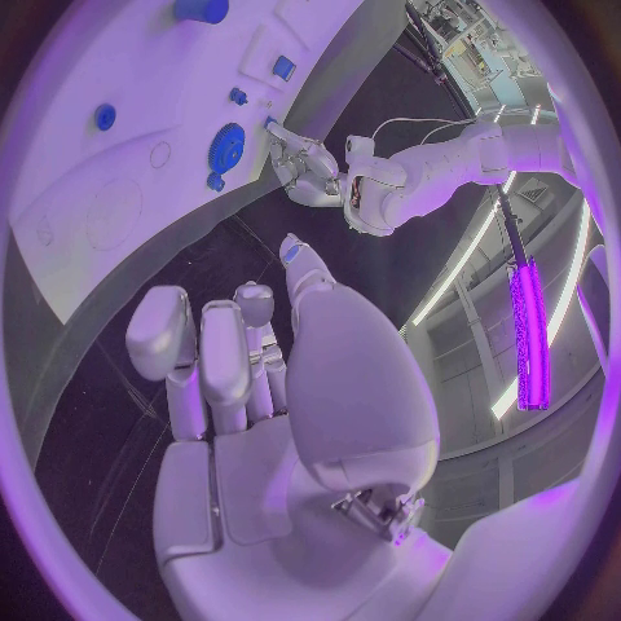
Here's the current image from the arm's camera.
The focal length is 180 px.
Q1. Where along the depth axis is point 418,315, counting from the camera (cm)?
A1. 214.6 centimeters

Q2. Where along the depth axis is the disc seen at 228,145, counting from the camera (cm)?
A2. 17.3 centimeters

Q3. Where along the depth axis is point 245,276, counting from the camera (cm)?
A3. 85.2 centimeters

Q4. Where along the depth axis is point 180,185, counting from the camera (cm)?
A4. 16.3 centimeters

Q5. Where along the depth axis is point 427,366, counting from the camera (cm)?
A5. 219.0 centimeters

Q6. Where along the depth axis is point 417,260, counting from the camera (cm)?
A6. 102.1 centimeters

